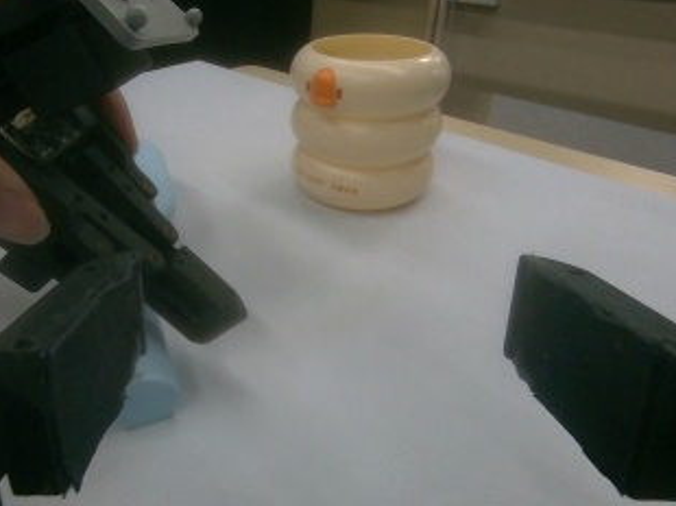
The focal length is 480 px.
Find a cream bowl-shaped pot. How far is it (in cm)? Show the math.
Pixel: (369, 75)
Opposite edges: (290, 71), (447, 81)
Size in pixels = sqrt((447 - 290)^2 + (81 - 71)^2) = 157 px
Real size ≈ 9.8 cm
Distance from the camera = focal length * real size / size in pixels = 480 * 9.8 / 157 = 30.0 cm
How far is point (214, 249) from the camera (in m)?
0.29
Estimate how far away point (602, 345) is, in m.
0.07
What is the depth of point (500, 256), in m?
0.29
